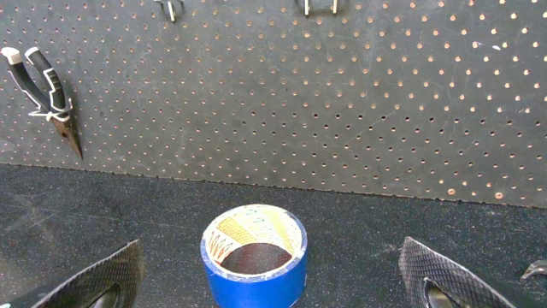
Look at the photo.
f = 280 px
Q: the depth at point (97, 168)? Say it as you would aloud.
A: Forty-four centimetres
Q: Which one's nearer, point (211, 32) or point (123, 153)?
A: Point (211, 32)
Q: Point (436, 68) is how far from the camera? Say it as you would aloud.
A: Twenty-nine centimetres
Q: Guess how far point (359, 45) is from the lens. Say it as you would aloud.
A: Thirty centimetres
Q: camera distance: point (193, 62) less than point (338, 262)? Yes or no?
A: No
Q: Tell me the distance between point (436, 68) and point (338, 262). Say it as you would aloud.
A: Twenty-two centimetres
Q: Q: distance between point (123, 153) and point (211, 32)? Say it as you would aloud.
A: Twenty-three centimetres
